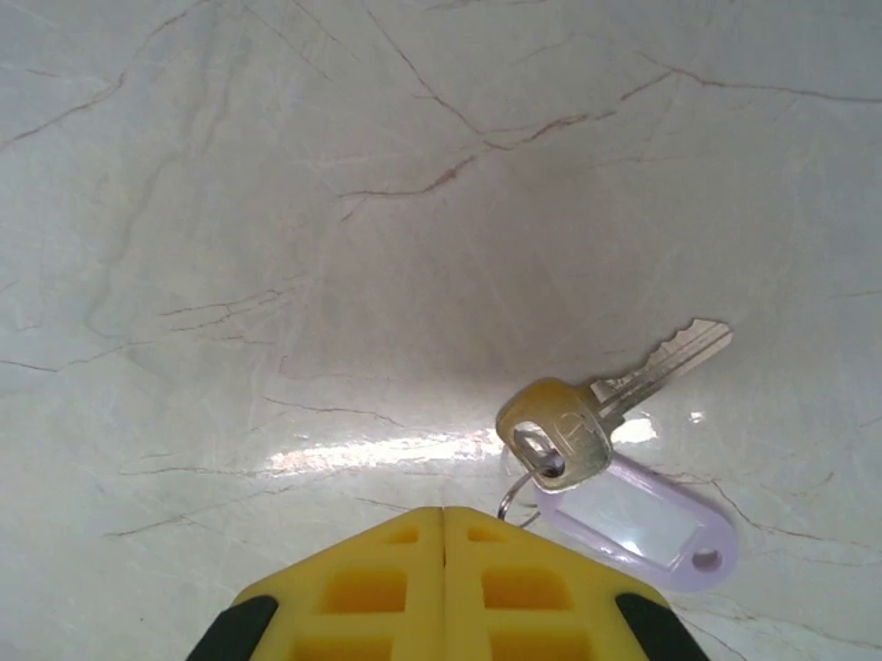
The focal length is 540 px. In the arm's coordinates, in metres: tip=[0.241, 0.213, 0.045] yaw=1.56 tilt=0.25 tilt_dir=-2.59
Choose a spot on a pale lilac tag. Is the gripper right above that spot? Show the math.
Pale lilac tag: pixel (637, 523)
Spot straight below the gripper: (462, 444)
Offset right in the picture ≈ 0.040 m
Offset up in the picture ≈ -0.018 m
Picture right, in the arm's axes = (cos(yaw), sin(yaw)) = (cos(1.56), sin(1.56)) = (0.011, 1.000)
Picture up, in the arm's axes = (-sin(yaw), cos(yaw)) = (-1.000, 0.011)
Move = offset right × picture right + offset up × picture up = 0.040 × (0.011, 1.000) + (-0.018) × (-1.000, 0.011) = (0.018, 0.040) m
Goal = tip + move = (0.241, 0.213) + (0.018, 0.040) = (0.259, 0.253) m
Length of the move = √(0.018² + 0.040²) = 0.044 m
Lined up (within 0.02 m)? 0.044 ≥ 0.02, so no
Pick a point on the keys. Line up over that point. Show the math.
Keys: pixel (596, 413)
Spot straight below the gripper: (462, 444)
Offset right in the picture ≈ 0.029 m
Offset up in the picture ≈ 0.009 m
Picture right, in the arm's axes = (cos(yaw), sin(yaw)) = (cos(1.56), sin(1.56)) = (0.011, 1.000)
Picture up, in the arm's axes = (-sin(yaw), cos(yaw)) = (-1.000, 0.011)
Move = offset right × picture right + offset up × picture up = 0.029 × (0.011, 1.000) + 0.009 × (-1.000, 0.011) = (-0.009, 0.029) m
Goal = tip + move = (0.241, 0.213) + (-0.009, 0.029) = (0.232, 0.242) m
Length of the move = √((-0.009)² + 0.029²) = 0.030 m
Already lined up (within 0.02 m)? 0.030 ≥ 0.02, so no
